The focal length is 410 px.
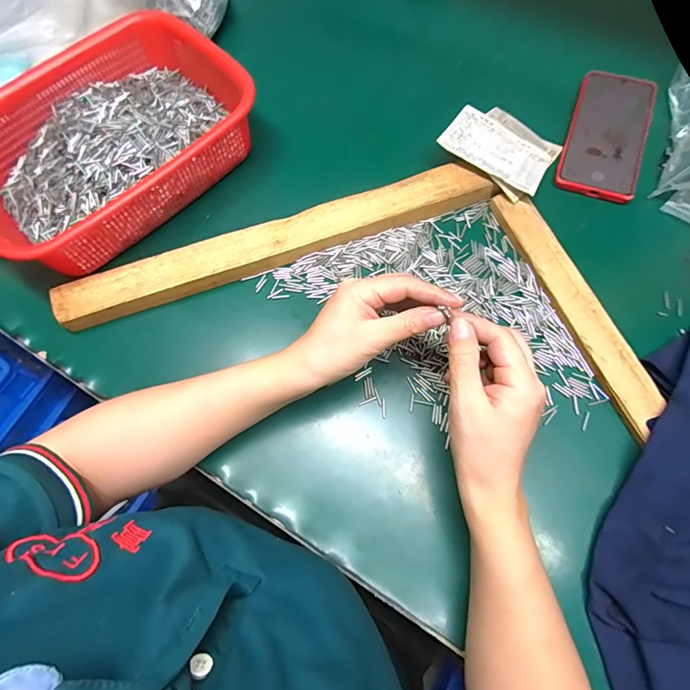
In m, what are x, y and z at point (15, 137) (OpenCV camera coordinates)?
(-0.352, -0.221, 0.440)

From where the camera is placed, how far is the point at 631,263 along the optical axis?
1.333ft

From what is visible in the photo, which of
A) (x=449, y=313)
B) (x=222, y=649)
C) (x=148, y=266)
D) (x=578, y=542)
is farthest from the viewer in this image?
(x=148, y=266)

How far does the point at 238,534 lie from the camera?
27.4cm

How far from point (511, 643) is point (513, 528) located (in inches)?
2.63

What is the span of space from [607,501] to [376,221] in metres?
0.313

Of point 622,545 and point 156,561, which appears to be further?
point 622,545

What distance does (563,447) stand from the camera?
0.350 meters

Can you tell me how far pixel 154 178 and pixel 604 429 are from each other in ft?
1.472

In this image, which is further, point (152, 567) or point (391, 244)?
point (391, 244)

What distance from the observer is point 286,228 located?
0.406m

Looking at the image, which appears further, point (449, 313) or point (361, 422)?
point (361, 422)

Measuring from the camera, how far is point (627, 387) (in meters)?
0.348

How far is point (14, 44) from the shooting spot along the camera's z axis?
504 millimetres

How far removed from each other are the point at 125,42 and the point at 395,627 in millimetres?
713

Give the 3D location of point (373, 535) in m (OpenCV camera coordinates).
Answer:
(0.023, 0.154, 0.333)

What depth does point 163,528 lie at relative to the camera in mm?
255

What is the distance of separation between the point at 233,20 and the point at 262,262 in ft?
1.255

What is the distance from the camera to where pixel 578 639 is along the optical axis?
298 millimetres

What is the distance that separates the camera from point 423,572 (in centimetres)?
32.0

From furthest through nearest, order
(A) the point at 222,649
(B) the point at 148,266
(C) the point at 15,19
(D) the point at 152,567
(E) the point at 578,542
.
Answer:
(C) the point at 15,19, (B) the point at 148,266, (E) the point at 578,542, (D) the point at 152,567, (A) the point at 222,649

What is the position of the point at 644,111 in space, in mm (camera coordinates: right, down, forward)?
(322, -251, 444)

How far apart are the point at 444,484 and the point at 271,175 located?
1.213 feet
